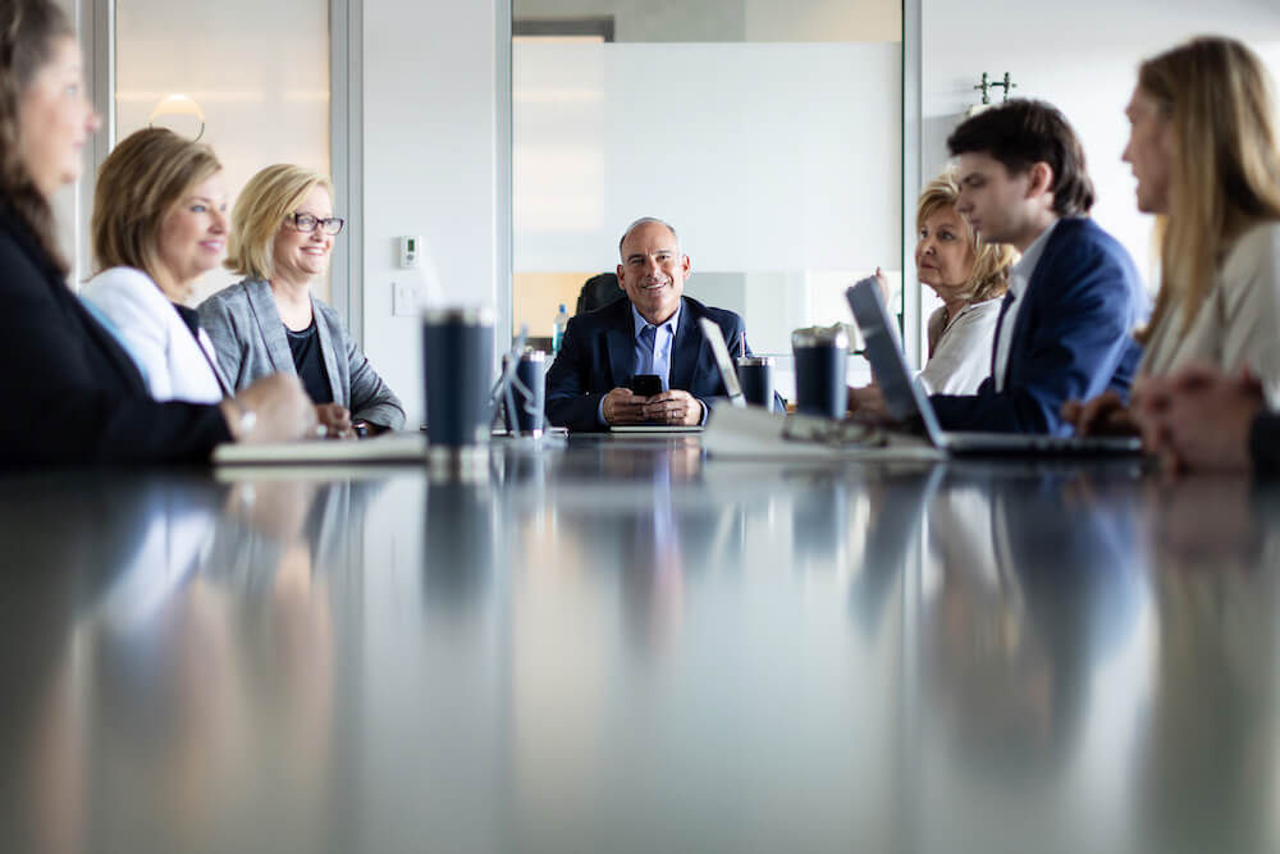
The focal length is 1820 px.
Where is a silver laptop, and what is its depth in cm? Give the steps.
Position in the image: (922, 409)
Edge pixels: (845, 293), (1132, 455)
Apparent size = √((1132 - 845)² + (455 - 293)²) = 330 px
True size ≈ 39.7 cm
Depth = focal length × true size / apparent size = 1820 × 39.7 / 330 = 219.0 cm
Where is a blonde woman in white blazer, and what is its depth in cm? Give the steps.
Position in the image: (160, 259)
Edge pixels: (150, 128), (168, 400)
Apparent size = √((168 - 150)² + (400 - 128)²) = 273 px
True size ≈ 46.2 cm
Depth = focal length × true size / apparent size = 1820 × 46.2 / 273 = 308.0 cm
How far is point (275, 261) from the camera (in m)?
3.88
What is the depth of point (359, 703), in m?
1.27
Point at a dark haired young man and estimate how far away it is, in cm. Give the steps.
Position in the image: (1050, 274)
Edge pixels: (1024, 100), (1060, 430)
Apparent size = √((1060 - 1024)² + (430 - 100)²) = 332 px
True size ≈ 54.5 cm
Depth = focal length × true size / apparent size = 1820 × 54.5 / 332 = 298.8 cm
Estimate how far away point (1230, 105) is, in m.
2.52
